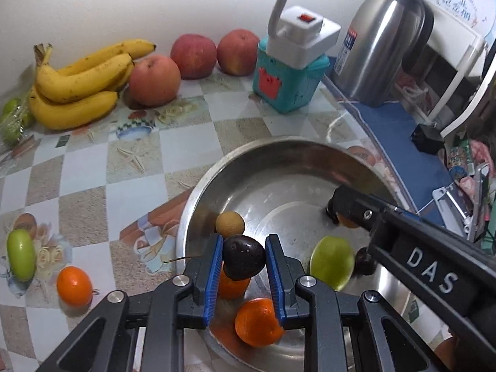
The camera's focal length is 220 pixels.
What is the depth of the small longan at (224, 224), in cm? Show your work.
Real size ≈ 2.5 cm
Opposite edges: (215, 227), (243, 220)
Apparent size = sqrt((243 - 215)^2 + (227 - 220)^2) = 29 px
Distance from the camera = focal length * real size / apparent size = 220 * 2.5 / 29 = 19.0 cm
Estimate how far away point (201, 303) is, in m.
0.069
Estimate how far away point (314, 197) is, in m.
0.224
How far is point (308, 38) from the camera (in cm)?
17.6
